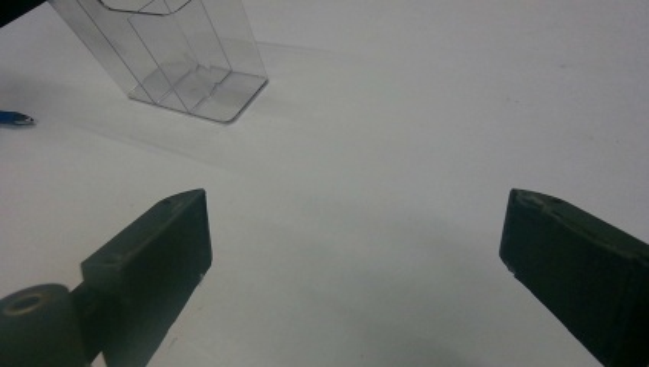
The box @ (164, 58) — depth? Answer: 220 mm
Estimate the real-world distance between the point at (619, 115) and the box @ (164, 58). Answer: 286 mm
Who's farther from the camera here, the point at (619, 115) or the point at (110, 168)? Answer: The point at (110, 168)
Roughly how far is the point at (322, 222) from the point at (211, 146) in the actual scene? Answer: 110 mm
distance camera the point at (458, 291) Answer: 154 mm
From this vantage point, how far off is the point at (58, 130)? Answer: 296 mm
